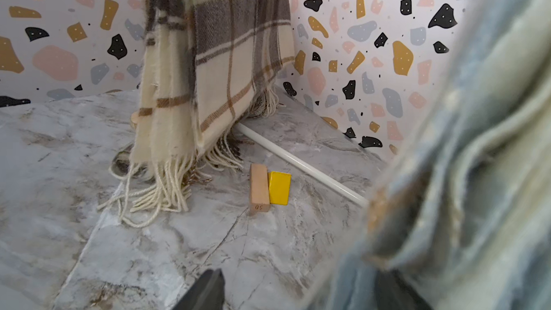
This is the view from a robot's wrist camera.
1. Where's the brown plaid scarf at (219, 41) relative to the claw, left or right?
left
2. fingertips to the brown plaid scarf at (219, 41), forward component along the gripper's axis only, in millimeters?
approx. 238mm
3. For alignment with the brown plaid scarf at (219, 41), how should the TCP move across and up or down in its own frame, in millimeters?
91mm left; 30mm up
